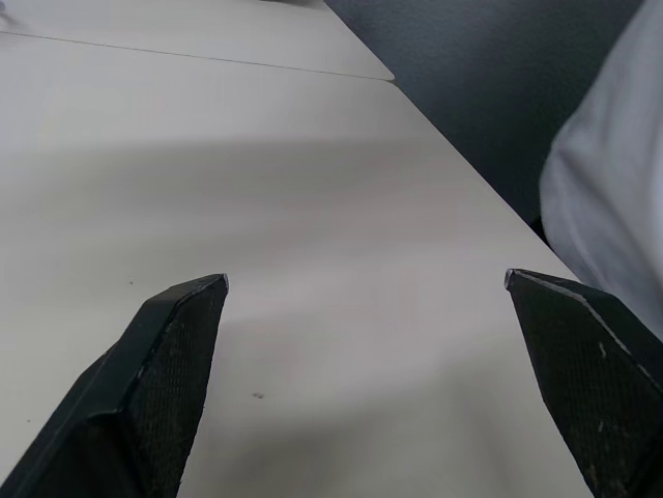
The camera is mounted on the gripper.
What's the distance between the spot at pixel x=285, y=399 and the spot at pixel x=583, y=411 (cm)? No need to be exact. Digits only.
7
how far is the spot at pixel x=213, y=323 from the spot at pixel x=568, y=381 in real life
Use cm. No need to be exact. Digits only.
7
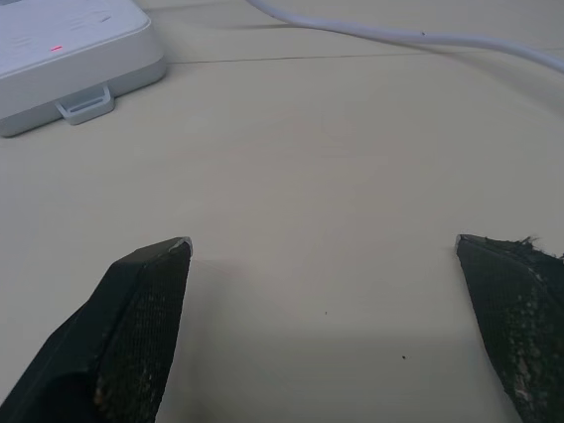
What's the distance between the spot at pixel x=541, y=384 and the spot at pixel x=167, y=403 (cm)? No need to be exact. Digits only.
7
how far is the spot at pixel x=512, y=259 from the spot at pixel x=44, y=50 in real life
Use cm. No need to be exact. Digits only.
19
